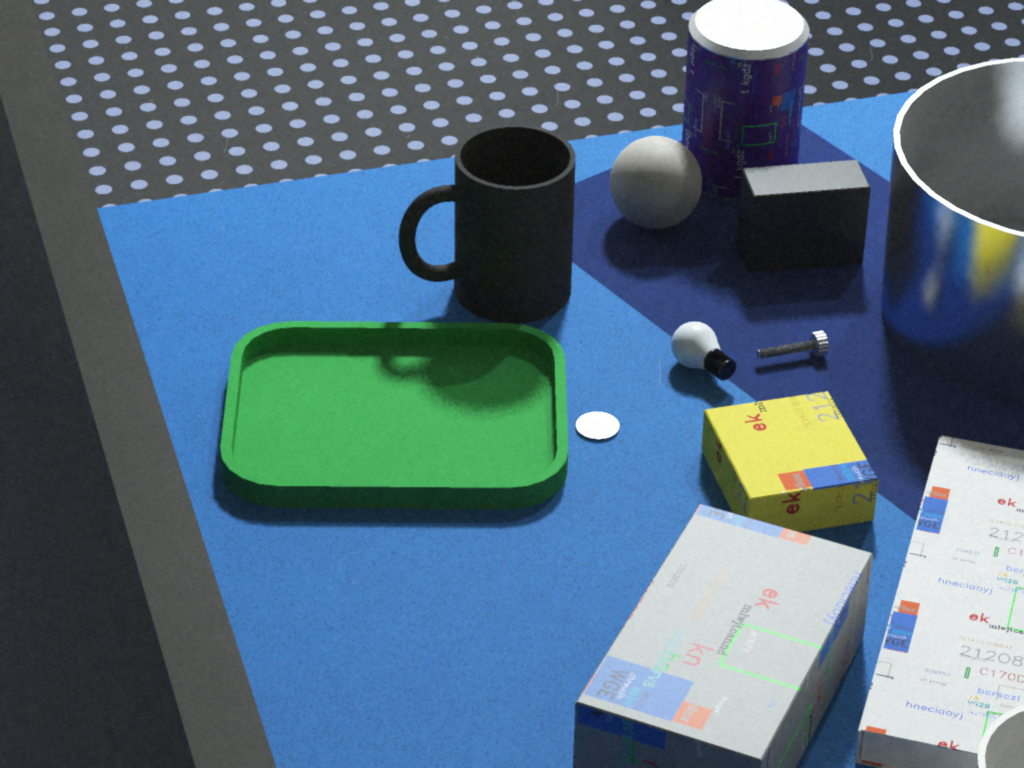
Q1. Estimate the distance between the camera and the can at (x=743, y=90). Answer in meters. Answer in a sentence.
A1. The distance between the lens and the can at (x=743, y=90) is 1.78 m.

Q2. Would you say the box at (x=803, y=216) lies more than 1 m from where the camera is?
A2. Yes

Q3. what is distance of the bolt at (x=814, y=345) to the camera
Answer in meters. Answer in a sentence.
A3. The camera is separated from the bolt at (x=814, y=345) by 1.70 m.

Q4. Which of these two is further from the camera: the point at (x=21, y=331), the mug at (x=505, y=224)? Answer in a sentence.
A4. When the point at (x=21, y=331) and the mug at (x=505, y=224) are compared by camera distance, the farther is the mug at (x=505, y=224).

